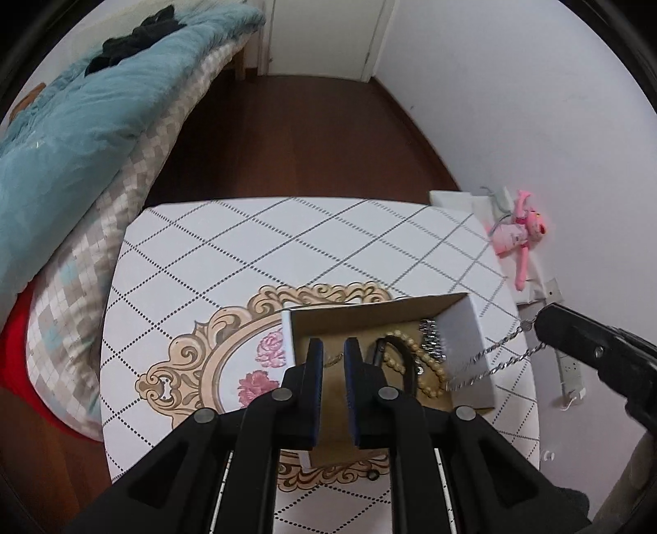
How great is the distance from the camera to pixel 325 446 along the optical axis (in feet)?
0.641

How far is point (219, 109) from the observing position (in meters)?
1.128

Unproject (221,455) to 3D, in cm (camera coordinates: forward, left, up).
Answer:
(6.0, 3.5, -5.6)

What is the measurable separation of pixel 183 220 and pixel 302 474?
31.9cm

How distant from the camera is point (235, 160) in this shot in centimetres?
94.7

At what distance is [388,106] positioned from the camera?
1469 millimetres

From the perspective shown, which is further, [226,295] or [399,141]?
[399,141]

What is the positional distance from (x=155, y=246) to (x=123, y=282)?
6.1cm

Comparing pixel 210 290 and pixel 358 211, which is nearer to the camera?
pixel 210 290

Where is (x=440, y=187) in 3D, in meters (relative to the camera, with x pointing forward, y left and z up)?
(1.119, -0.550, 0.461)

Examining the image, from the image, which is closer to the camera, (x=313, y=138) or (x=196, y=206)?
(x=196, y=206)

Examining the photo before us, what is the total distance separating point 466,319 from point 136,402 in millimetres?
348

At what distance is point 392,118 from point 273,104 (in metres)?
0.766

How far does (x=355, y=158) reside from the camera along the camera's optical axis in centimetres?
108.0

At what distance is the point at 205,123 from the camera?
1.049 m

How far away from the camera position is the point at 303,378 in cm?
9.5

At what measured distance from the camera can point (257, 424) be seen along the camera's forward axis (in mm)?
66
